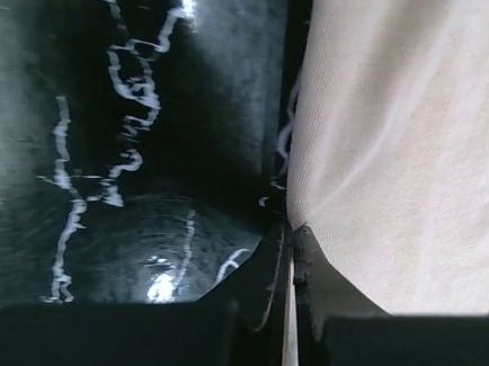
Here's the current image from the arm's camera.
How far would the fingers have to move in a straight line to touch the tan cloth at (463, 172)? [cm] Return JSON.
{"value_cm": 7.5}

